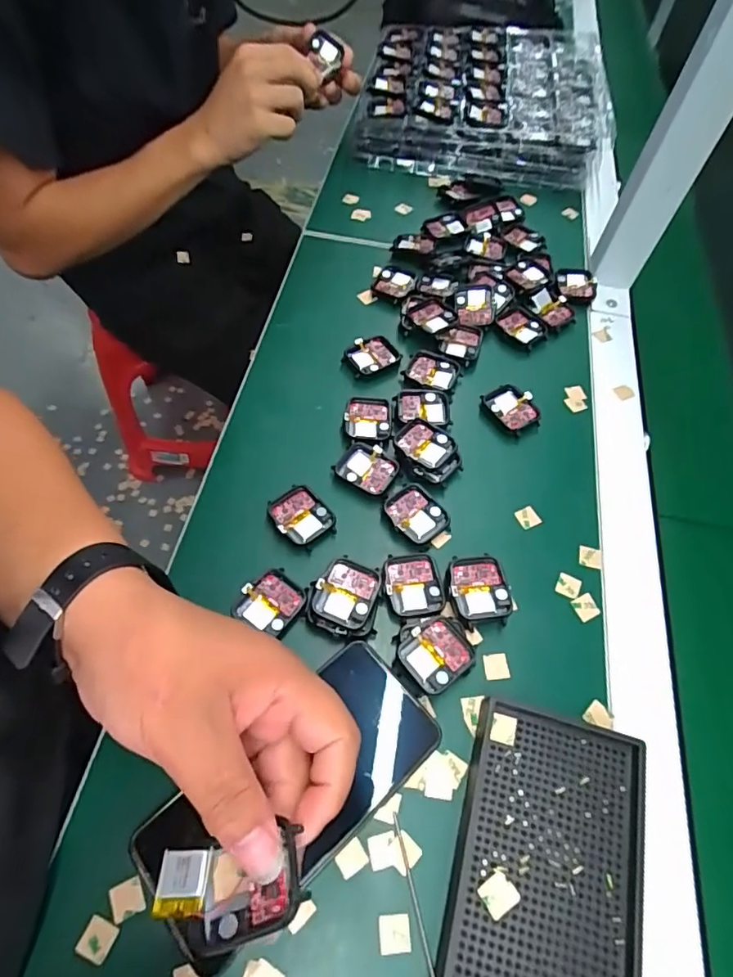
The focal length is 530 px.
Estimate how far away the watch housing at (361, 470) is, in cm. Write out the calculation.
Opposite edges: (343, 455), (393, 482)
Real size: about 4.4 cm
Size in the image = sqrt((393 - 343)^2 + (482 - 455)^2) = 57 px
Distance from the camera = focal length * real size / size in the image = 530 * 4.4 / 57 = 40.9 cm
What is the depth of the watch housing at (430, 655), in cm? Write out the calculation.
Opposite edges: (407, 623), (453, 683)
Real size: about 4.7 cm
Size in the image = sqrt((453 - 407)^2 + (683 - 623)^2) = 76 px
Distance from the camera = focal length * real size / size in the image = 530 * 4.7 / 76 = 32.8 cm
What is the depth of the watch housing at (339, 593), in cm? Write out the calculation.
Opposite edges: (350, 560), (333, 635)
Real size: about 5.0 cm
Size in the image = sqrt((350 - 333)^2 + (635 - 560)^2) = 77 px
Distance from the camera = focal length * real size / size in the image = 530 * 5.0 / 77 = 34.4 cm
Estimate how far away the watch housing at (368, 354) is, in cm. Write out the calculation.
Opposite edges: (353, 374), (388, 341)
Real size: about 4.2 cm
Size in the image = sqrt((388 - 353)^2 + (374 - 341)^2) = 48 px
Distance from the camera = focal length * real size / size in the image = 530 * 4.2 / 48 = 46.4 cm
